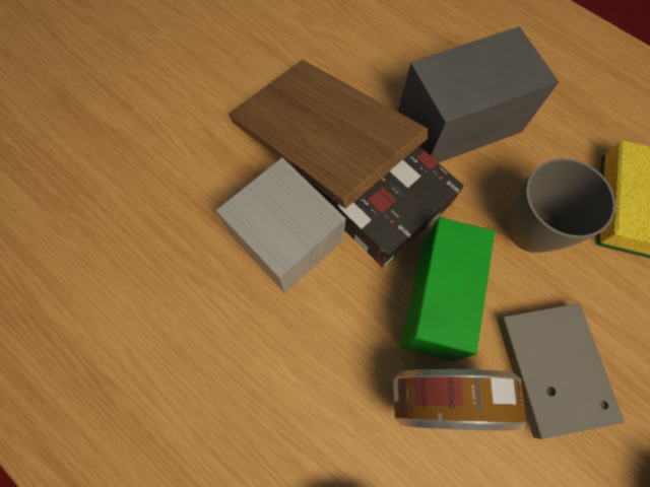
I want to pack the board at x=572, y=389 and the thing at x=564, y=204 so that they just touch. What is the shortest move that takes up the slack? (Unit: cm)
4

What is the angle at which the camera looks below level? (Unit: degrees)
70

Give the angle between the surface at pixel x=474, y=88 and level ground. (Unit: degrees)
0

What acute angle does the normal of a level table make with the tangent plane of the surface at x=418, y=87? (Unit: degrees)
1

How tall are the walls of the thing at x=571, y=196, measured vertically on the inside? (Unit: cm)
6

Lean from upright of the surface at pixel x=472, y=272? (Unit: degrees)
90

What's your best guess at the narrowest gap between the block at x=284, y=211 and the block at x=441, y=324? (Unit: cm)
7

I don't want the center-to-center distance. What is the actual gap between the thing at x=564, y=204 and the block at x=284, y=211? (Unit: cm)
14

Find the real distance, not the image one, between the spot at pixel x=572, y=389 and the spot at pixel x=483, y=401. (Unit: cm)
12

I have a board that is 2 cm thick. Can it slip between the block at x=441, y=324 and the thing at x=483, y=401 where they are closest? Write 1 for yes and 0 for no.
0

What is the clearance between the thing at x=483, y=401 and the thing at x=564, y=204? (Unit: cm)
10

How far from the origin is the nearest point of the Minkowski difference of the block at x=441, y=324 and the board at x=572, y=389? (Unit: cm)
3

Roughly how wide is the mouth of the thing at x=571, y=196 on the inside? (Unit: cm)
6

